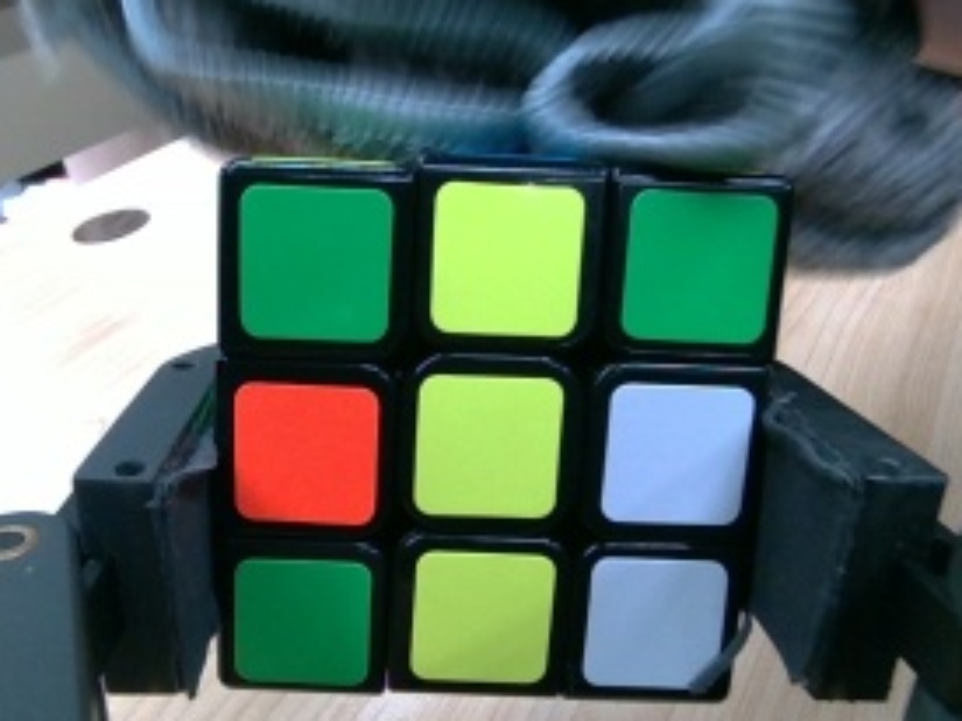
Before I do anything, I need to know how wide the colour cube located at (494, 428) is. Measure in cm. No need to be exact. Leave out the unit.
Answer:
6
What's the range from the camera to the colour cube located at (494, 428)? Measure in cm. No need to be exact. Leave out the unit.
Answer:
8
